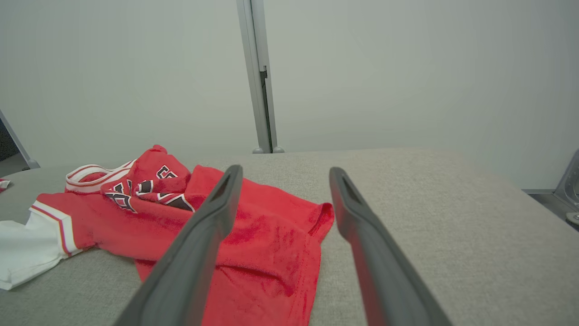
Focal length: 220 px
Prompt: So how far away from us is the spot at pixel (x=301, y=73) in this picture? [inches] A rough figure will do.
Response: 24

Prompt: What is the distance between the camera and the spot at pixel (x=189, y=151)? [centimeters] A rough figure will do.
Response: 77

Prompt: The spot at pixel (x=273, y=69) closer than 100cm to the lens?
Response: Yes.

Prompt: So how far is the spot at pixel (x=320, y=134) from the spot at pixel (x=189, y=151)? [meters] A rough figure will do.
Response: 0.45

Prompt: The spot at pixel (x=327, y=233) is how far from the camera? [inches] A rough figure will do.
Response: 9

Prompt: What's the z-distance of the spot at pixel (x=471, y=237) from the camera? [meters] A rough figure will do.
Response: 0.22

